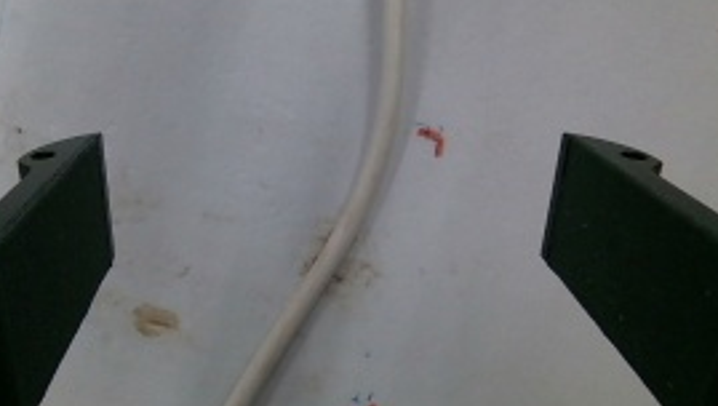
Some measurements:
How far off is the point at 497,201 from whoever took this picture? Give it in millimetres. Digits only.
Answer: 199
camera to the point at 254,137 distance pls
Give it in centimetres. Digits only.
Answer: 18.9
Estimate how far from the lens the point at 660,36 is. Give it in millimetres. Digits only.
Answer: 198
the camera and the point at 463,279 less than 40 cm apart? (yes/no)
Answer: yes
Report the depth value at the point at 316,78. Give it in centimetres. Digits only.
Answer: 18.8
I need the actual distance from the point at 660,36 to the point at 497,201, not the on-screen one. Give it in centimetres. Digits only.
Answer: 7.4
